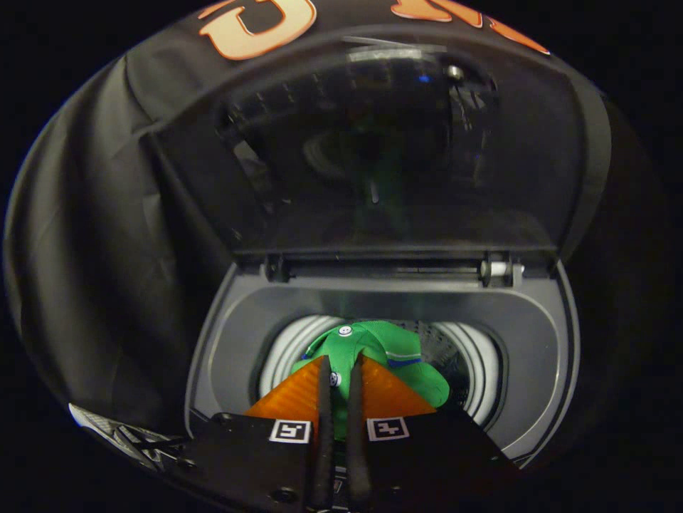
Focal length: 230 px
Q1. Estimate the true distance between the spot at [482, 280] and the spot at [486, 360].
A) 11 cm
B) 6 cm
A1. A)

Q2. What is the Euclidean distance between the spot at [349, 201] and the spot at [268, 373]?
A) 51 cm
B) 26 cm
A2. B)

Q3. what is distance between the spot at [350, 212] and the spot at [240, 333]
A) 20 cm
B) 10 cm
C) 5 cm
D) 2 cm
A3. A)

Q4. is the spot at [268, 373] nearer to camera compared to the spot at [486, 360]
A) No
B) Yes
A4. A)

Q5. How far away does the spot at [482, 280] sit from the point where this was shot?
A) 39 cm
B) 8 cm
C) 18 cm
A5. C)

